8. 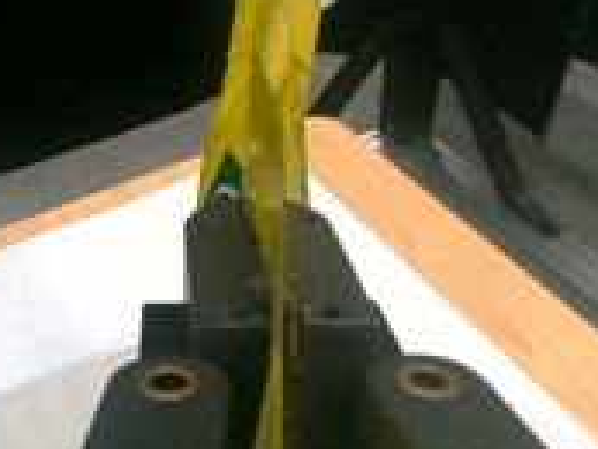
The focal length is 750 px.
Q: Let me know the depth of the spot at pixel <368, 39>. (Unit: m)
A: 1.45m
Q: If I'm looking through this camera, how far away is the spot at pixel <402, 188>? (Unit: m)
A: 0.49m
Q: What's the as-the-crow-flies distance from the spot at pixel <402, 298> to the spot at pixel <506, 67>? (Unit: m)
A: 1.12m
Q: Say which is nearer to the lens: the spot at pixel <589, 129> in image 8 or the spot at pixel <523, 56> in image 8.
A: the spot at pixel <523, 56> in image 8
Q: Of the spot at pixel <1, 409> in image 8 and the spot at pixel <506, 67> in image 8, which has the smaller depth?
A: the spot at pixel <1, 409> in image 8
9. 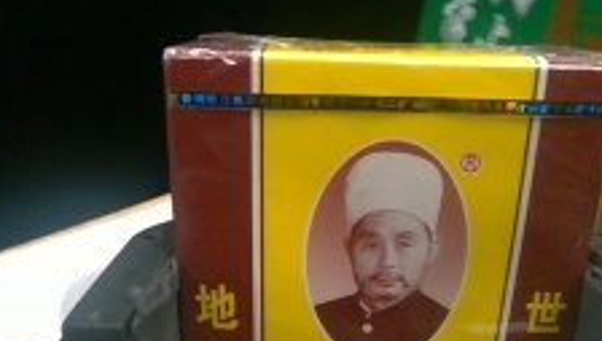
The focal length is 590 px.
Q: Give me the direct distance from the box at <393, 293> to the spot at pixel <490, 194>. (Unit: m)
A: 0.02m
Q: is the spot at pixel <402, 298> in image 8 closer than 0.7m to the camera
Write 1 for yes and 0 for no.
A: 1
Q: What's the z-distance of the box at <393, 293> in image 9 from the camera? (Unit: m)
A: 0.08m
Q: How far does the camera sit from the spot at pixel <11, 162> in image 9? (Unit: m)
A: 1.07m
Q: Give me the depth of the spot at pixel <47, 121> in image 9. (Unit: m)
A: 1.08m
